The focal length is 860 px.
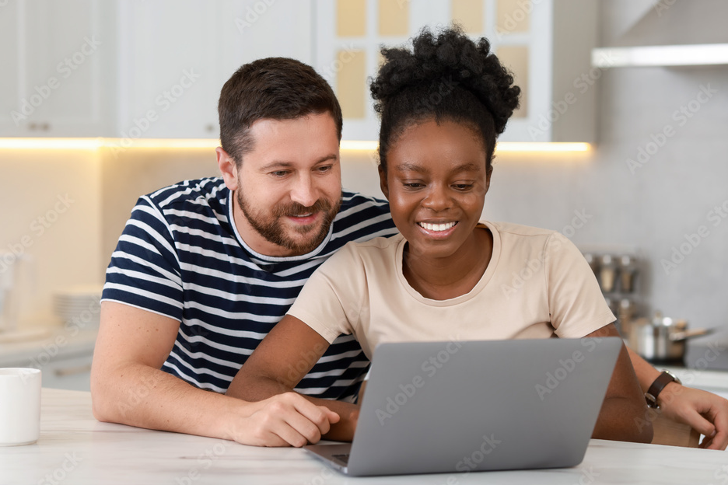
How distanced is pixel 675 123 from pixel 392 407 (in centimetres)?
238

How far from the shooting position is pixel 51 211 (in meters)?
3.35

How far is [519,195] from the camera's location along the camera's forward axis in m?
3.17

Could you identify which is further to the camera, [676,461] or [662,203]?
[662,203]

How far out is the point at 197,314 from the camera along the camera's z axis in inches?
59.7

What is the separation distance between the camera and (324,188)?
56.0 inches

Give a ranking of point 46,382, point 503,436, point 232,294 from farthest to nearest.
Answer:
point 46,382
point 232,294
point 503,436

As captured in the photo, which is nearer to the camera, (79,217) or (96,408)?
(96,408)

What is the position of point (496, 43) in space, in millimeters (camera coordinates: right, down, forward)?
(435, -654, 2826)

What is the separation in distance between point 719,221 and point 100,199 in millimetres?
2474

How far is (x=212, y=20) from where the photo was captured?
3.13m

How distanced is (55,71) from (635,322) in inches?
84.1

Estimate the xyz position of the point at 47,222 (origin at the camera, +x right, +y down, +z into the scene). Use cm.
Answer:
(-123, -8, 333)

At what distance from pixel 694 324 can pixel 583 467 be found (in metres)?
2.17

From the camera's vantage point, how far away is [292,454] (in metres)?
1.03

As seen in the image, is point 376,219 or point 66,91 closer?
point 376,219

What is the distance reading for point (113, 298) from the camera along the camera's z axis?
140 centimetres

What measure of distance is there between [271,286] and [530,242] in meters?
0.46

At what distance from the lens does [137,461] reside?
0.99 m

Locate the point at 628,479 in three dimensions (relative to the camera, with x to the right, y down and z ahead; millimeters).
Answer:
(289, 259, 942)

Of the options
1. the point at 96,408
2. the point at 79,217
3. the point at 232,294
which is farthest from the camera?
the point at 79,217

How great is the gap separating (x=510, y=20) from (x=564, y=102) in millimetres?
326

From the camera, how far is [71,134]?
311cm
